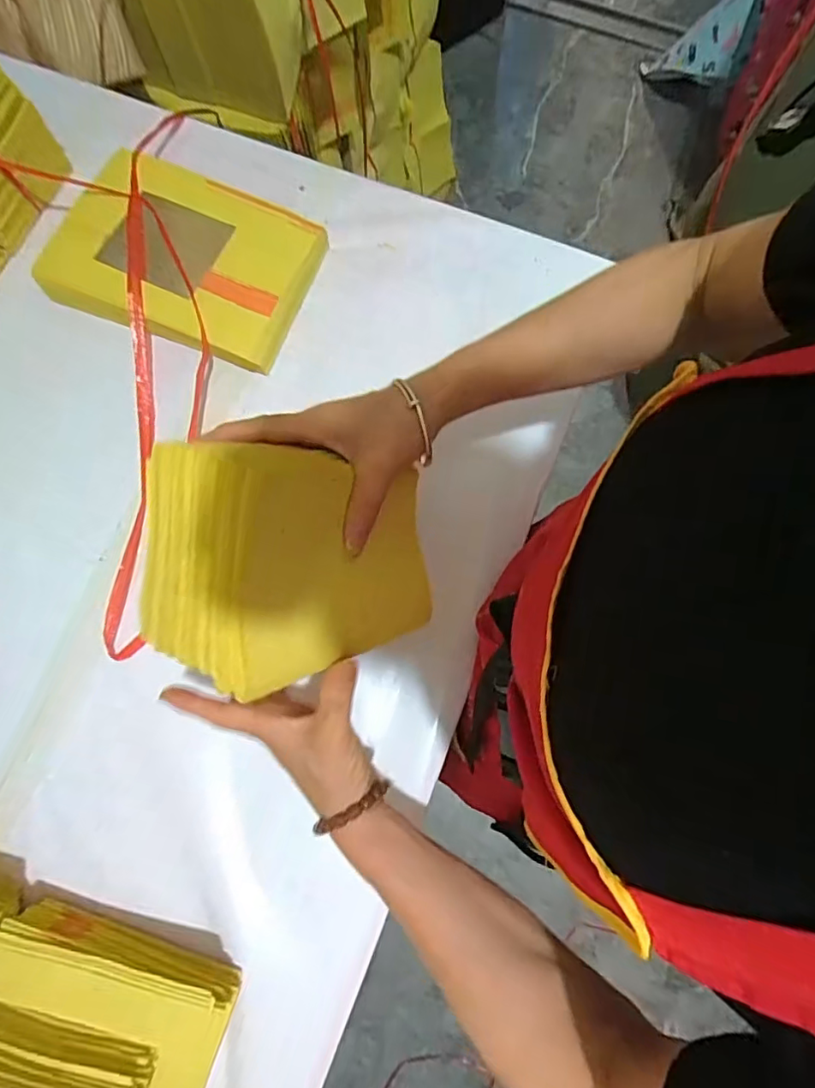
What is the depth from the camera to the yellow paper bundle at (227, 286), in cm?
51.5
